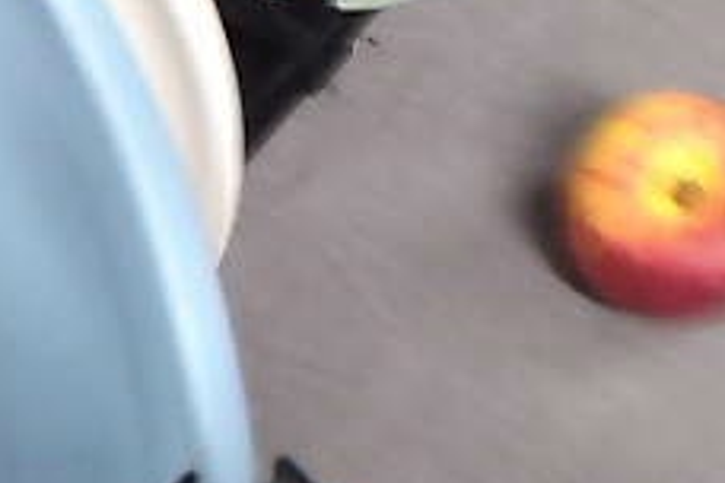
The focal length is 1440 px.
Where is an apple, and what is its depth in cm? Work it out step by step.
Location: (682, 198)
Edges: (680, 93), (680, 316)
Size in pixels = 316 - 93 = 223 px
Physical size ≈ 7.0 cm
Distance from the camera = focal length × physical size / size in pixels = 1440 × 7.0 / 223 = 45.2 cm
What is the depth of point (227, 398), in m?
0.114
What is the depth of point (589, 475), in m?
0.470
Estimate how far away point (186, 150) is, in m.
0.381
